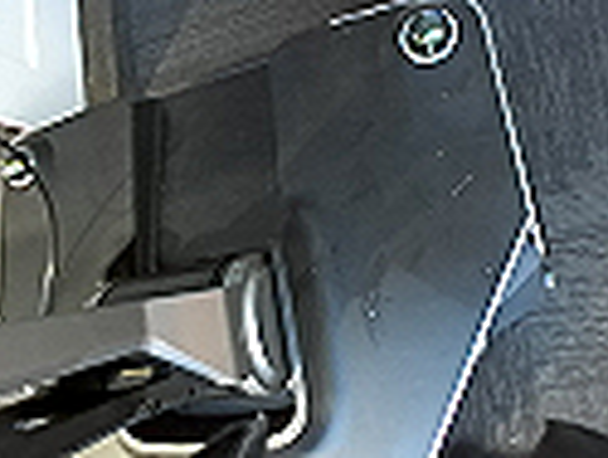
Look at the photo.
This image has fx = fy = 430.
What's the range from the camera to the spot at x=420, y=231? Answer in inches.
Somewhere near 15.6 inches.
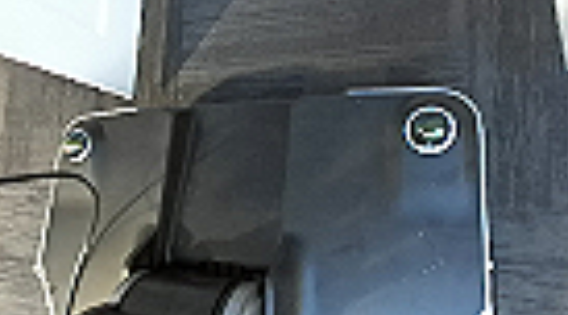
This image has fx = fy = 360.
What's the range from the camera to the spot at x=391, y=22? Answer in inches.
Somewhere near 28.4 inches.
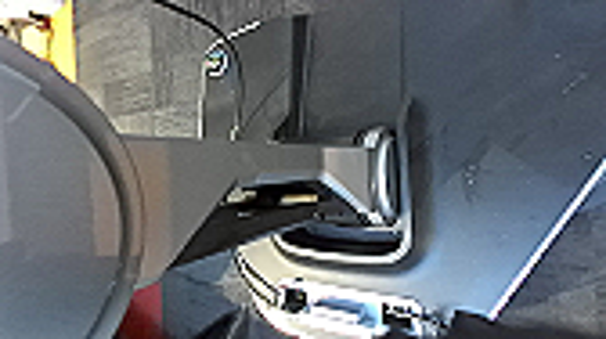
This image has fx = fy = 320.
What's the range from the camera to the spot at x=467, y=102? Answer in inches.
Somewhere near 15.6 inches.
